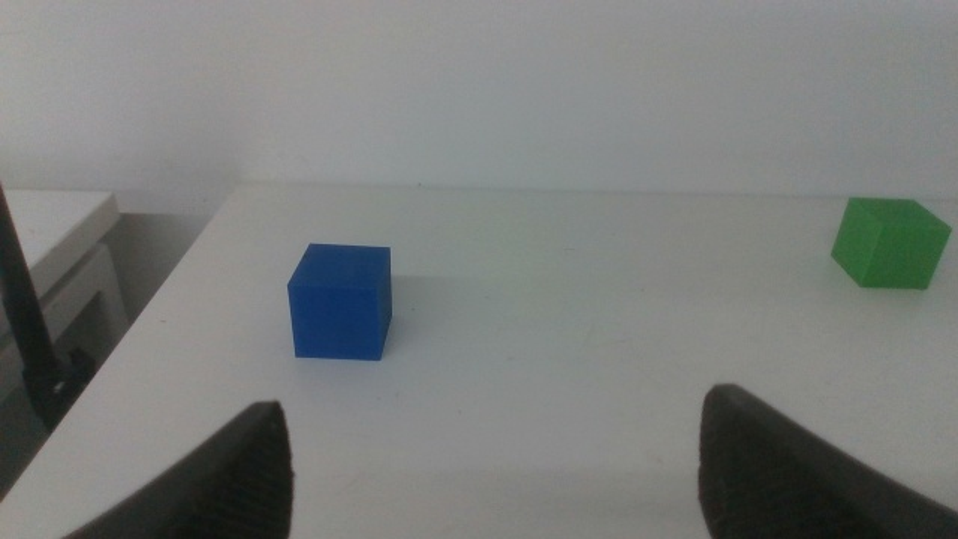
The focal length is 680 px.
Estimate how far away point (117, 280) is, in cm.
70.4
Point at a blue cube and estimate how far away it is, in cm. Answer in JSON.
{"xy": [340, 286], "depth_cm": 38.4}
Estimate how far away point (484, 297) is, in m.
0.483
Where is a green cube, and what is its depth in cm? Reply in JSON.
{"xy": [892, 237], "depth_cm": 47.8}
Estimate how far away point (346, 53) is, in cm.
59.3
